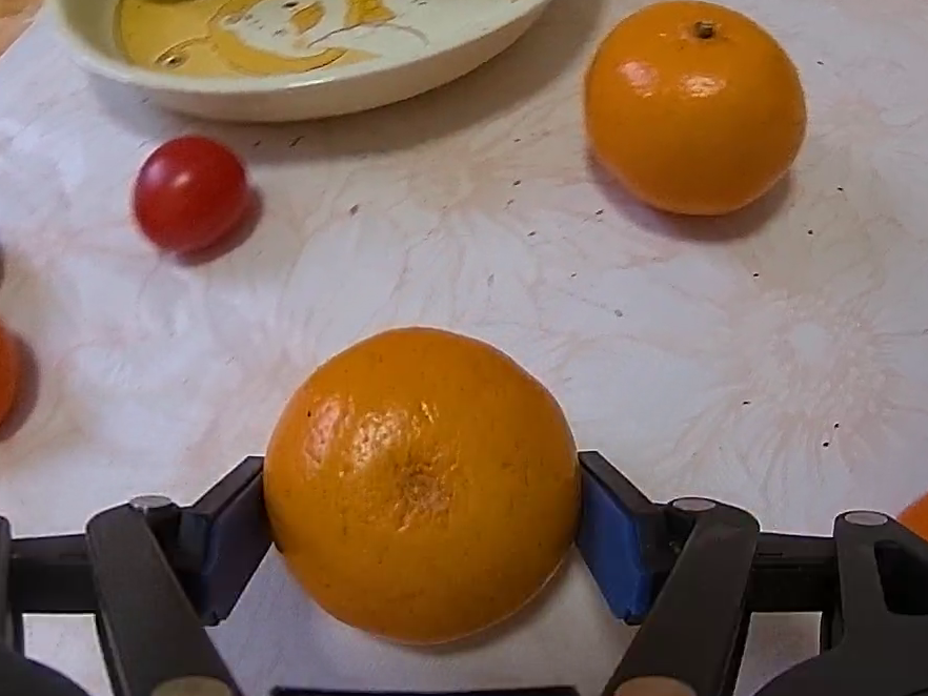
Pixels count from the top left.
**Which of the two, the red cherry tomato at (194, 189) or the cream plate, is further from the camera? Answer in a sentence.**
The cream plate is further.

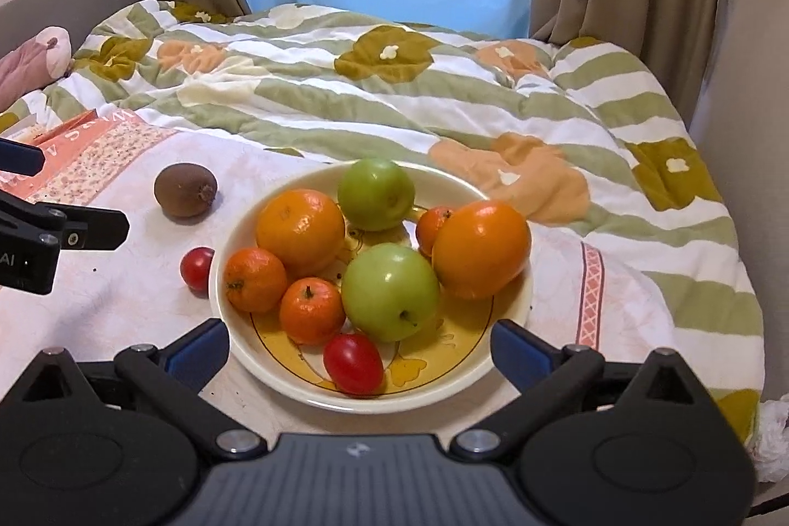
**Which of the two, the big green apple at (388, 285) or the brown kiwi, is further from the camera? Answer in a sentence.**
The brown kiwi is further.

